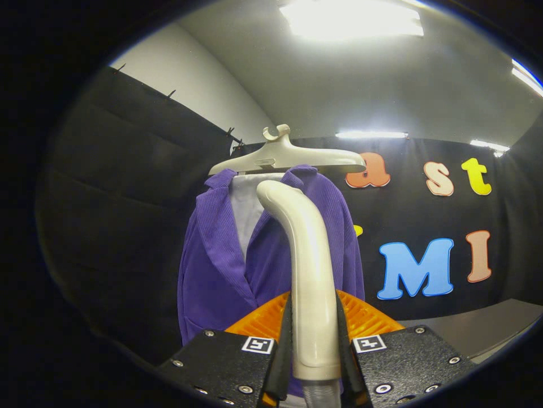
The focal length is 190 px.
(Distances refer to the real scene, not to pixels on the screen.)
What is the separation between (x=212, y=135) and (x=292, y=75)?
151.7 centimetres

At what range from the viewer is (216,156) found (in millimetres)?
1201

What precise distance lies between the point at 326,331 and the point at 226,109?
229.9 centimetres

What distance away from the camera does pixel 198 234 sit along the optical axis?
13.74 inches

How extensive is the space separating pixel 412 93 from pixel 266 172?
8.210 feet

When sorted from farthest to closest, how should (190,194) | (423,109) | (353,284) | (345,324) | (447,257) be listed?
(423,109) > (190,194) > (447,257) > (353,284) > (345,324)

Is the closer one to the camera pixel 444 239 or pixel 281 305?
pixel 281 305

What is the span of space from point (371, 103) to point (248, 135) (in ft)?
5.748

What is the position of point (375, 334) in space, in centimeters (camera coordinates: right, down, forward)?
(4.6, 7.3, 5.7)

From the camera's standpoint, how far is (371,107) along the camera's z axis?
200.5 cm

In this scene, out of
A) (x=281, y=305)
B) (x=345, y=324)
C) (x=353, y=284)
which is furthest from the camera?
(x=353, y=284)

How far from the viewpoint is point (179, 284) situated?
371 mm

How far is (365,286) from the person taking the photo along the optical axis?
639 mm

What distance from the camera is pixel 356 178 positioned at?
0.876 metres

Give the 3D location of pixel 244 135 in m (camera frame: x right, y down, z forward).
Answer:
(-0.377, -0.984, 2.211)

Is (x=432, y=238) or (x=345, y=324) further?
(x=432, y=238)

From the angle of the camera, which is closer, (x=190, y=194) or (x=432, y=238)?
(x=432, y=238)

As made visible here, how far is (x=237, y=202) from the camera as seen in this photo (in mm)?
366

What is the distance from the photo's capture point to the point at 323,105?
2.255 metres

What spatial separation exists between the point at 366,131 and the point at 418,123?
3.021 feet

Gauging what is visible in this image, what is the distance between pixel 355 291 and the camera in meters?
0.227

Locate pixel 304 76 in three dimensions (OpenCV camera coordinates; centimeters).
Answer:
(27.7, -180.9, 174.6)

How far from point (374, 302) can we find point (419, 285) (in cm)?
21.6
